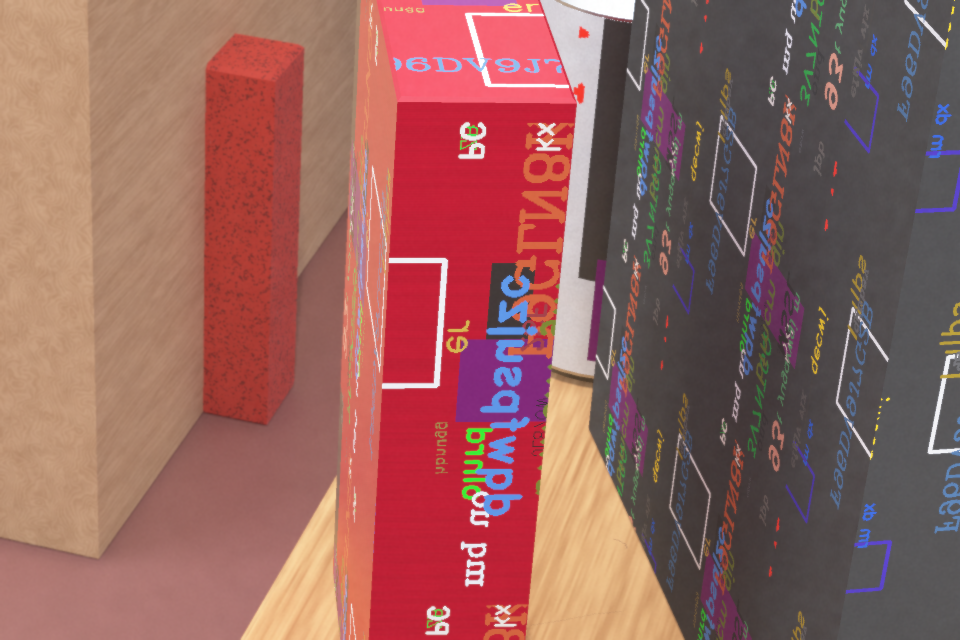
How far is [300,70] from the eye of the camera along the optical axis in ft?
6.394

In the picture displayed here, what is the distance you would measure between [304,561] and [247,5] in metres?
1.416

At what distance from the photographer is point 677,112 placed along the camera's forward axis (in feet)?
1.863

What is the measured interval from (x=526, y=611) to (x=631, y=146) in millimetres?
157

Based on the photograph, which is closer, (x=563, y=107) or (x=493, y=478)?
(x=563, y=107)

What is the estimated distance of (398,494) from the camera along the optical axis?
1.568ft

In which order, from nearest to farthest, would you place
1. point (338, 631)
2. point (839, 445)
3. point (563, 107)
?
point (563, 107)
point (839, 445)
point (338, 631)

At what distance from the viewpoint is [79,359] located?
1778 mm

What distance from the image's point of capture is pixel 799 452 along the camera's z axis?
0.496 metres

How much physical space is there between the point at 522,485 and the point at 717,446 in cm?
8.5

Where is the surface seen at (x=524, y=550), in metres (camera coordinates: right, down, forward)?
(0.009, 0.048, 0.489)

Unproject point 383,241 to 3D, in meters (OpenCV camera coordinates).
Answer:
(-0.019, -0.016, 0.460)

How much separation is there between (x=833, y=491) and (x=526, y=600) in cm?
7.0

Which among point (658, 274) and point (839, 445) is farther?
point (658, 274)

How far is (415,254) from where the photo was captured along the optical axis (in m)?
0.450

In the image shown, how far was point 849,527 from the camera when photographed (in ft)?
1.542

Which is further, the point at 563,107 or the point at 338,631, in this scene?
the point at 338,631

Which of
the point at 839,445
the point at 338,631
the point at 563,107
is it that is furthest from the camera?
the point at 338,631

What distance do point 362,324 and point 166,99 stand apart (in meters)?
1.341

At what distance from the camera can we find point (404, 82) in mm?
438

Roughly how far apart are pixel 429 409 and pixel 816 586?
9.2cm

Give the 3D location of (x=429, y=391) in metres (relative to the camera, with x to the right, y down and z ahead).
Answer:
(-0.010, 0.014, 0.466)

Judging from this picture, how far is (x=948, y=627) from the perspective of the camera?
485mm
